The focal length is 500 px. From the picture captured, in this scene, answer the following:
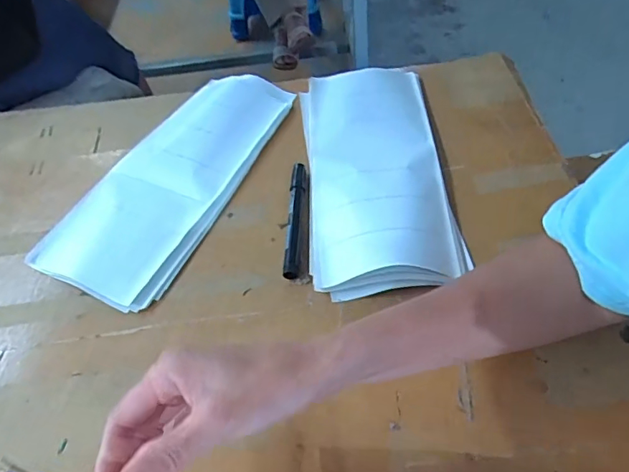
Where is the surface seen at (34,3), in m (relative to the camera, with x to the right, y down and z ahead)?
(-0.588, -0.487, 1.058)

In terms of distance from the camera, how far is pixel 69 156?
58.9 cm

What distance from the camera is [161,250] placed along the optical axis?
48.6 centimetres

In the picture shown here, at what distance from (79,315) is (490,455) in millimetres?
353

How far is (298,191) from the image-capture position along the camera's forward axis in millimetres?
502

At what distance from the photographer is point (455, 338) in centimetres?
32.6

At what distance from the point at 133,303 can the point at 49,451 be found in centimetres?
12.6

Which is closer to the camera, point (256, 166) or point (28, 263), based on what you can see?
point (28, 263)

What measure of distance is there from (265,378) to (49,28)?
1.146 meters

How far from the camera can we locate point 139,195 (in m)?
0.523

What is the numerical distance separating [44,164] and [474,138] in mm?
486

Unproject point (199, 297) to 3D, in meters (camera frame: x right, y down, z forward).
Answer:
(-0.103, 0.054, 0.454)

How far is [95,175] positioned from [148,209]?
109 mm

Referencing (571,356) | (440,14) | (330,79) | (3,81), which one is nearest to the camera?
(571,356)

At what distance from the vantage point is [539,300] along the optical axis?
353 mm

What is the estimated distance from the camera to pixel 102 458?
0.277 m

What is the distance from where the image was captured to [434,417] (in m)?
0.371

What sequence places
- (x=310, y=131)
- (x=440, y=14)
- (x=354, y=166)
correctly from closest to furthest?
1. (x=354, y=166)
2. (x=310, y=131)
3. (x=440, y=14)

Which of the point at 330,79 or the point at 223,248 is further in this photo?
the point at 330,79

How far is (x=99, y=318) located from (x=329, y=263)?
0.207m

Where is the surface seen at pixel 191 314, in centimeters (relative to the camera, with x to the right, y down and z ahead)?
(-10.6, 6.8, 44.2)

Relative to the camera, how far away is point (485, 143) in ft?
1.762
